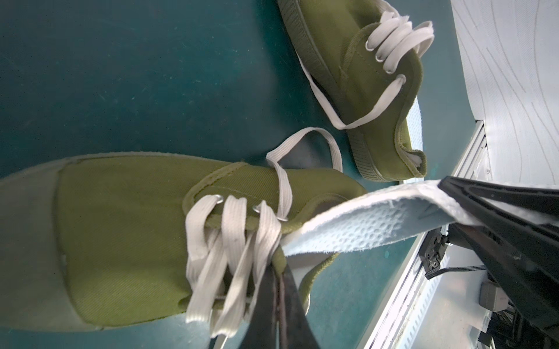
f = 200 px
<question>Guess how far the olive-green shoe near <127, 229> is from the lens. Roughly is fine.</question>
<answer>106 mm</answer>
<question>Give the 3D distance separating pixel <176, 324> and the olive-green shoe near <127, 229>. Roughly is fine.</question>
<answer>99 mm</answer>
<question>Depth of pixel <389, 164> minus depth of pixel <191, 97>? Roughly is fine.</question>
<answer>58 mm</answer>
<question>Compute the depth of pixel <103, 12> in camera coordinates. Roughly is fine.</question>
<answer>124 mm</answer>
